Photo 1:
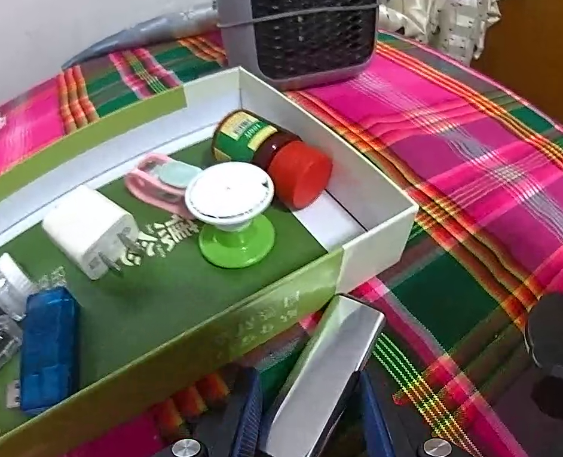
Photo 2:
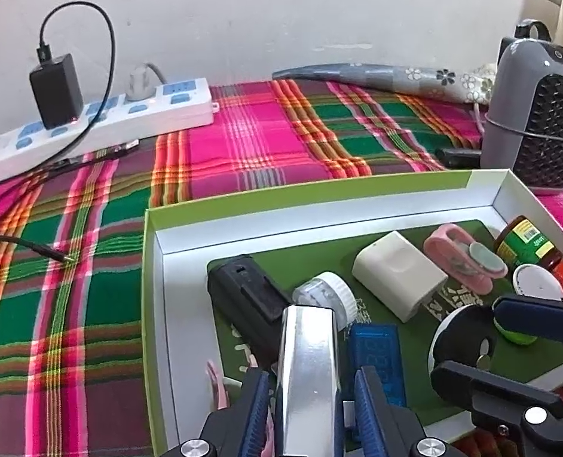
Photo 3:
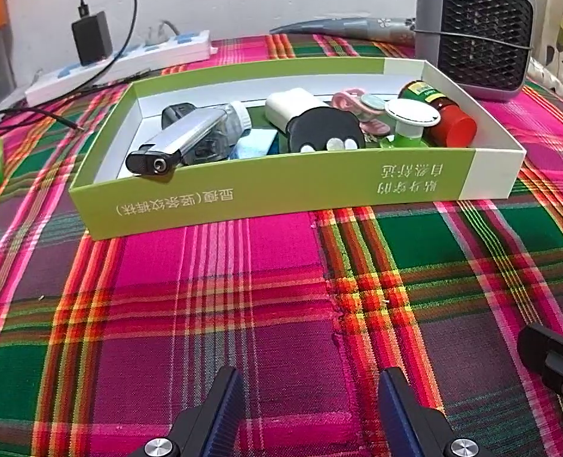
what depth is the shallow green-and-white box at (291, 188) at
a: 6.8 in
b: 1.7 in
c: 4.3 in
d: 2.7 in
a: 6.8 in
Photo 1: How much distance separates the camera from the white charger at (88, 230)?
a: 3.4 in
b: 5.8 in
b: 5.8 in
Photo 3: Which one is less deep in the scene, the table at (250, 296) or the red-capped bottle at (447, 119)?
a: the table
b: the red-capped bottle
a: the table
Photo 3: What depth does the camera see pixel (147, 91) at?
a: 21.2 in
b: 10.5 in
b: 10.5 in
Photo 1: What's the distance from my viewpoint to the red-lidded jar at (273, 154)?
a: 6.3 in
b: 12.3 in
a: 6.3 in
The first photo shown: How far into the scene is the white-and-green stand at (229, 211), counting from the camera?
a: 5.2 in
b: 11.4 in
a: 5.2 in
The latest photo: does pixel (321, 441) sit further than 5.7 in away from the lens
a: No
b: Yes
a: No
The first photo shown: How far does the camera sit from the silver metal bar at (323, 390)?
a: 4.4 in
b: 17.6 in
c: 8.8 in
a: 4.4 in
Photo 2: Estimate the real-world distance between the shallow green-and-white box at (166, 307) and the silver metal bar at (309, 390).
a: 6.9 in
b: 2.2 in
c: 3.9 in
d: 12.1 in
c: 3.9 in
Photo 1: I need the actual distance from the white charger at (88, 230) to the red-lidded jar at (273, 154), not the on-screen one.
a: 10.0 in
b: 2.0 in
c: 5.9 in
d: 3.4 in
d: 3.4 in
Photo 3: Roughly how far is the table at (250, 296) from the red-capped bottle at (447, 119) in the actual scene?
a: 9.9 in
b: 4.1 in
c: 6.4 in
c: 6.4 in
